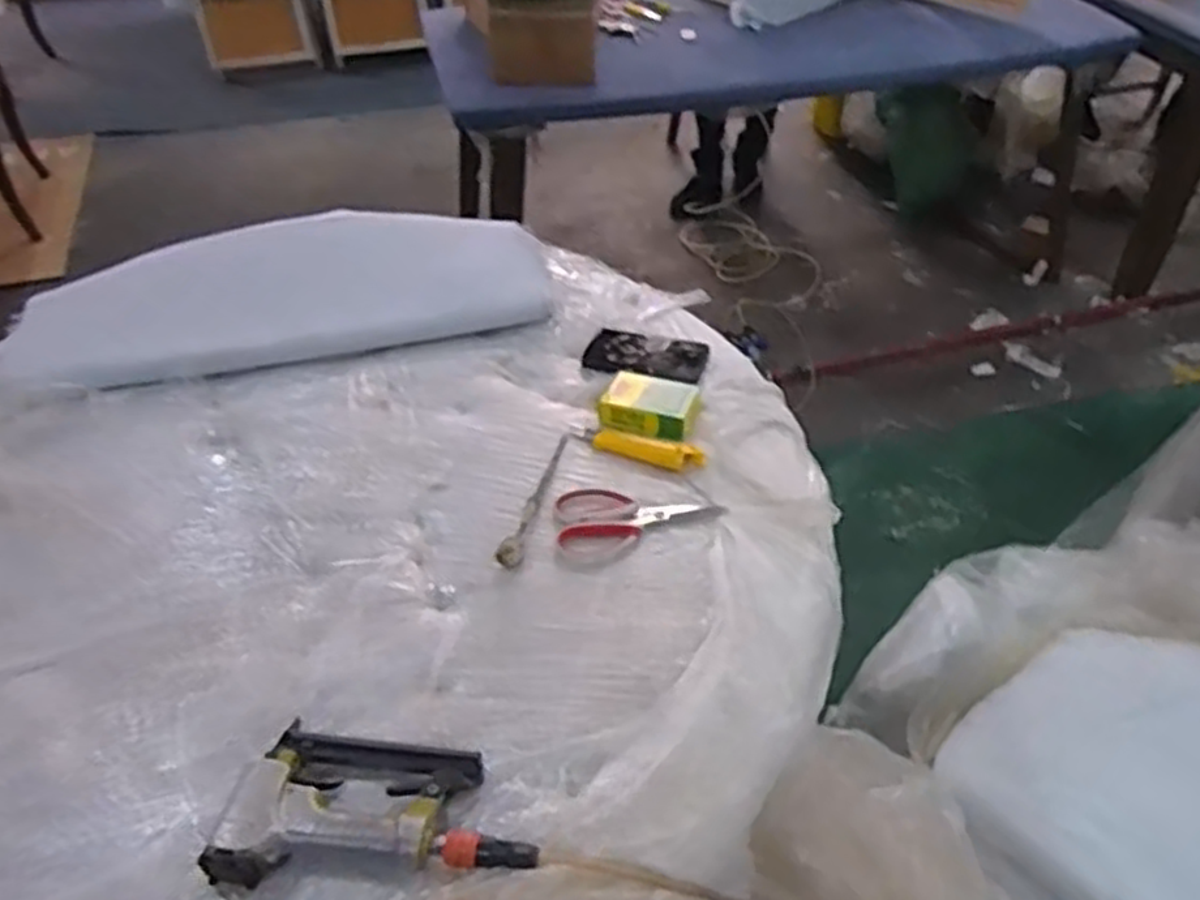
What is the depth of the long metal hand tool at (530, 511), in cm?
103.7
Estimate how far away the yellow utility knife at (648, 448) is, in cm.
108.8
